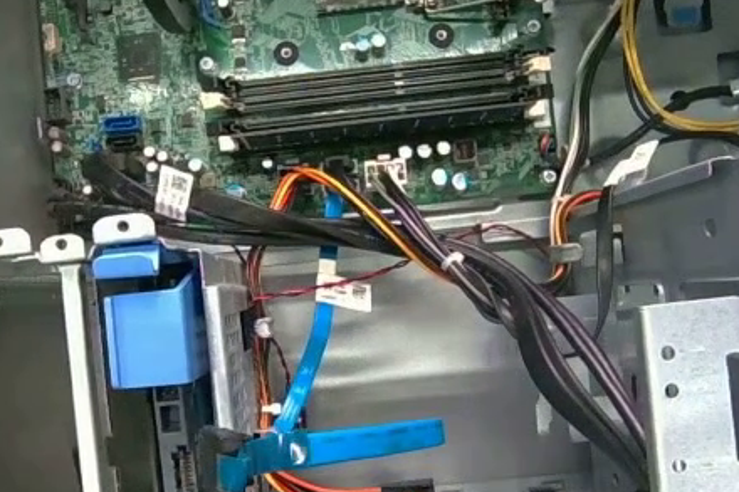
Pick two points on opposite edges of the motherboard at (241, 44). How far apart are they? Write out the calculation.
Physical span ≈ 24.3 cm
Edge pixels: (42, 44), (548, 44)
Span in the image = 548 - 42 = 506 px
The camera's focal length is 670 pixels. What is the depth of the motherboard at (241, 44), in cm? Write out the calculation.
Depth = focal length × physical span / span in the image = 670 × 24.3 / 506 = 32.2 cm
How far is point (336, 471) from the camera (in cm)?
33.7
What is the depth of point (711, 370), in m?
0.173
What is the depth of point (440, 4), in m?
0.318
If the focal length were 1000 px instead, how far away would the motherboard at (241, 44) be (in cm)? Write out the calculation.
Depth = focal length × physical span / span in the image = 1000 × 24.3 / 506 = 48.0 cm
